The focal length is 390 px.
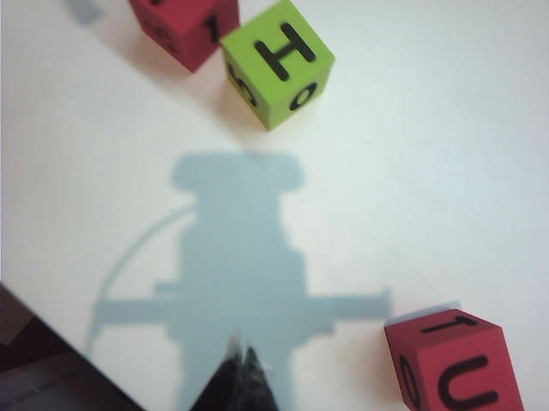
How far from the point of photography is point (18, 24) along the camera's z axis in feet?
0.913

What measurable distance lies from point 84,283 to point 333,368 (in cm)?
17.2

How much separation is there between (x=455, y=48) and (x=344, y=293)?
0.201 meters

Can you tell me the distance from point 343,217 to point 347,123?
69 mm

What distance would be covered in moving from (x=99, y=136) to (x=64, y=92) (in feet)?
0.133

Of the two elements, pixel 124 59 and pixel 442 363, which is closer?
pixel 442 363

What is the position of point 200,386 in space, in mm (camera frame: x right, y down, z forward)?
(-51, 117, 252)

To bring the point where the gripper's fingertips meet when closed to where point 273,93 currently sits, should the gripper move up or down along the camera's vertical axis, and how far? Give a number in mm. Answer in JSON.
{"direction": "up", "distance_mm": 103}

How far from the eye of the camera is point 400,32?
29.5cm

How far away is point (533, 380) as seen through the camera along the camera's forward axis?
0.865 ft

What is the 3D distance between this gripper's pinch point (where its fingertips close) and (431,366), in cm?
15.3

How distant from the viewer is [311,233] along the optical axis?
269 millimetres

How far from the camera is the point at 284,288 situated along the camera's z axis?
26.3 centimetres

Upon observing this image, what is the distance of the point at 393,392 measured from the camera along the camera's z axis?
25.8 centimetres

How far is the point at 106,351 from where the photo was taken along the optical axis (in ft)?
0.825

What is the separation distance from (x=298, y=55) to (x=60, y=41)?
17.5cm

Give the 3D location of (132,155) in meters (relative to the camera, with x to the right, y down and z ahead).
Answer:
(-0.101, -0.034, 0.270)

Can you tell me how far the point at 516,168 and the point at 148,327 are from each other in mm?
280

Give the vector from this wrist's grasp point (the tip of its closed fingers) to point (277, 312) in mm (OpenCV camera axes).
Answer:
(8, 35, 165)

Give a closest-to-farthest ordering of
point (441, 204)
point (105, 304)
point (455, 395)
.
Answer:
point (455, 395), point (105, 304), point (441, 204)

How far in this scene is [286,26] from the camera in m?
0.237

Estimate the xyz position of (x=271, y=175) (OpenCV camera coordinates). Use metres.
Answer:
(-0.006, -0.021, 0.274)

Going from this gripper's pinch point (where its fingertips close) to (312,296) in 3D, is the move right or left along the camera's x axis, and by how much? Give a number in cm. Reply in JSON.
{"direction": "right", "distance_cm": 3.1}

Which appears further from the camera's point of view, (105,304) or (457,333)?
(105,304)

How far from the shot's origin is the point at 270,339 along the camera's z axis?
0.258 metres

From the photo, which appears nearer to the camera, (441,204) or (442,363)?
(442,363)

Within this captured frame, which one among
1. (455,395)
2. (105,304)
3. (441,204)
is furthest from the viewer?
(441,204)
